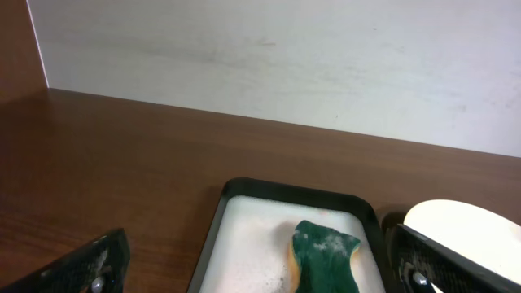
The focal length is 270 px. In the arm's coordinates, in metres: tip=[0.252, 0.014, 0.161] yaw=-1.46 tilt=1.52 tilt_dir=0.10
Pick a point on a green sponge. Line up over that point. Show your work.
Green sponge: pixel (322, 247)
Spot straight below the gripper: below the picture
Offset right in the picture ~ 0.079 m
Offset up in the picture ~ 0.116 m
Picture right, in the arm's axes = (cos(yaw), sin(yaw)) = (cos(-1.46), sin(-1.46)) = (0.111, -0.994)
Picture up, in the arm's axes = (-sin(yaw), cos(yaw)) = (0.994, 0.111)
Move = offset right * picture right + offset up * picture up = 0.079 * (0.111, -0.994) + 0.116 * (0.994, 0.111) = (0.124, -0.066) m
New position = tip + move = (0.252, 0.014) + (0.124, -0.066) = (0.376, -0.052) m
Distance to move = sqrt(0.124**2 + (-0.066)**2) = 0.140 m
Already lined up (within 0.02 m)? 0.140 >= 0.02, so no
